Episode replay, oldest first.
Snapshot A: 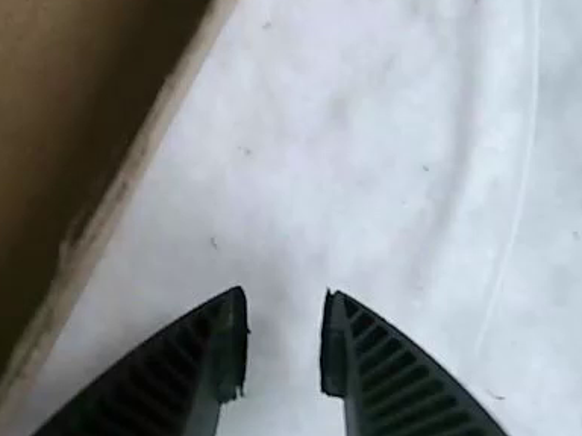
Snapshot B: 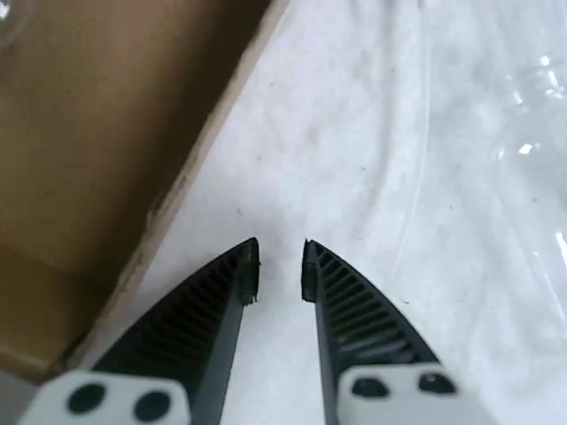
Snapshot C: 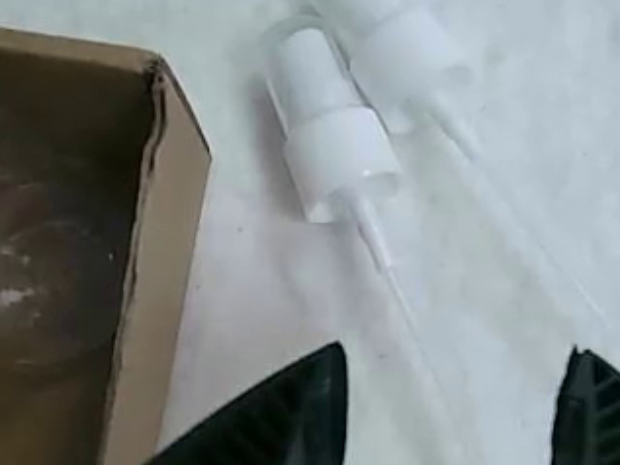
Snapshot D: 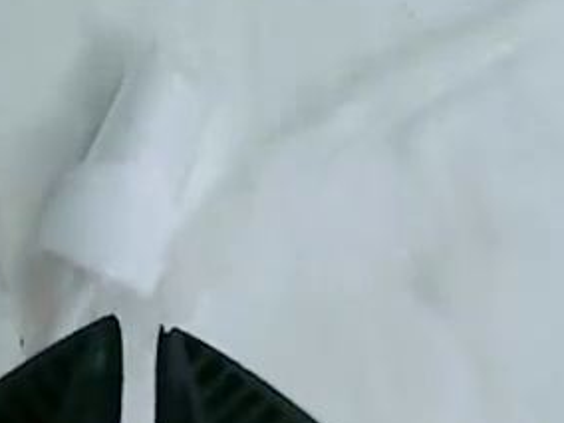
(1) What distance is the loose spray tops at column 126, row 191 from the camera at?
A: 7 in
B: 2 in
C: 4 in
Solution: A
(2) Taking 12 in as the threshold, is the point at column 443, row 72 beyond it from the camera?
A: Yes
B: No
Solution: B
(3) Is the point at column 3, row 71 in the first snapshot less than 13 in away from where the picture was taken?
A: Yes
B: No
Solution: A
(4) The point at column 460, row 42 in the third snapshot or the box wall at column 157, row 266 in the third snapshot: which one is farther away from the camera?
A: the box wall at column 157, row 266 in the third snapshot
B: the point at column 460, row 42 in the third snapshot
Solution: B
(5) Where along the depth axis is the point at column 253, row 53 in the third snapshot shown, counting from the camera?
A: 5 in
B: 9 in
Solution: B
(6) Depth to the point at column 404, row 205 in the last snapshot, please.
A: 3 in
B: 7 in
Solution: B
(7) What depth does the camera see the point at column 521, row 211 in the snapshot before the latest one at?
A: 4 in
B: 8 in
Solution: B
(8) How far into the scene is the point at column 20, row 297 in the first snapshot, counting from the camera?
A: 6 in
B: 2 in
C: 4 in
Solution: A
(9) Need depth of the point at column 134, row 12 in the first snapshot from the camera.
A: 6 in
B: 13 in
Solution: A
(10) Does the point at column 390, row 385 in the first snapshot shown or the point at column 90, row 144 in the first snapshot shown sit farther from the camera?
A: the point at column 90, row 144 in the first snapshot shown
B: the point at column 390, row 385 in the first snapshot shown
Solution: A
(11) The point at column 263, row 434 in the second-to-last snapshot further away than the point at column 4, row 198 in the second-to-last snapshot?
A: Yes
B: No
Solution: B
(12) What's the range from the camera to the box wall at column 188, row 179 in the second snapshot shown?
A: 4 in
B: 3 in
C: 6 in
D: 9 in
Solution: C
